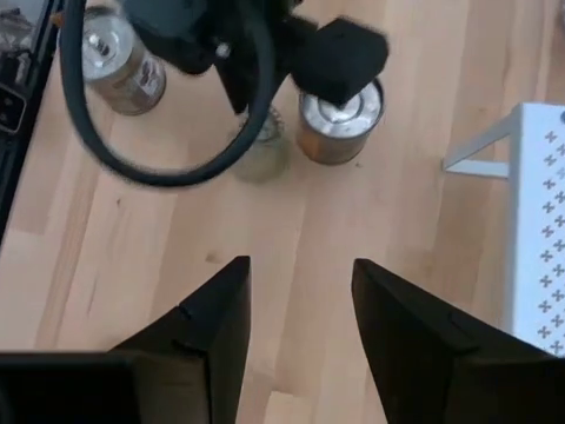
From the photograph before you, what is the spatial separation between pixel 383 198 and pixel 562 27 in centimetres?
27.9

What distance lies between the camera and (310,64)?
0.228 m

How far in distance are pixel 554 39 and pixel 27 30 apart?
1.986ft

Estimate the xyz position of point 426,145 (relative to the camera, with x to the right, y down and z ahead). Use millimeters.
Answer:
(155, -72, 419)

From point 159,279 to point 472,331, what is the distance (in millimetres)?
379

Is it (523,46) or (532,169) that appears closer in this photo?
(532,169)

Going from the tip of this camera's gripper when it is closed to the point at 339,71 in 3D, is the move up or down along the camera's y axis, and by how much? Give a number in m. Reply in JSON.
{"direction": "up", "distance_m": 0.099}

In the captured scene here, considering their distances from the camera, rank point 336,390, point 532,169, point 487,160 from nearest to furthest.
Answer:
point 532,169, point 336,390, point 487,160

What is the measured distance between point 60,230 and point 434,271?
1.329ft

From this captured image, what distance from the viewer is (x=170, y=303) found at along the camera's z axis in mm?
402

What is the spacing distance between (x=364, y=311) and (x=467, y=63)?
0.426m

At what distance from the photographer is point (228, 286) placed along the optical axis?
0.276 ft

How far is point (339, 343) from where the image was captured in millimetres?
394

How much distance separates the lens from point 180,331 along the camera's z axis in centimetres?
6.4

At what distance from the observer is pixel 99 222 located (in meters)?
0.414

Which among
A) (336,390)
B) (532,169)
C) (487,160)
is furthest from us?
(487,160)

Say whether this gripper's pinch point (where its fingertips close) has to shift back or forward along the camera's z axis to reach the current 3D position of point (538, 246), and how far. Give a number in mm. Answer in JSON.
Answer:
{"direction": "forward", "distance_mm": 143}

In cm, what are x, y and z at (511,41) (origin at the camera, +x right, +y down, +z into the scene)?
(25.5, -18.9, 43.2)

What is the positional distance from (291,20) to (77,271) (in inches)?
13.36

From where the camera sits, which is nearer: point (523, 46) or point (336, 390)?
point (336, 390)

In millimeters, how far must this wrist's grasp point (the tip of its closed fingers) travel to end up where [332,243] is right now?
302

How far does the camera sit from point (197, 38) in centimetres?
20.4

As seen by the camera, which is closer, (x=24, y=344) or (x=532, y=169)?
(x=532, y=169)

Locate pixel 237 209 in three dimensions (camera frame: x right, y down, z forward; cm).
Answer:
(-4.9, -0.3, 41.4)

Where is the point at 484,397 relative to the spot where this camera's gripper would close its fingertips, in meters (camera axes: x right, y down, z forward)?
(0.021, 0.007, -0.056)

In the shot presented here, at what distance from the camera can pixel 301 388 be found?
0.389 m

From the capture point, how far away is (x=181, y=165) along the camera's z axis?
0.421m
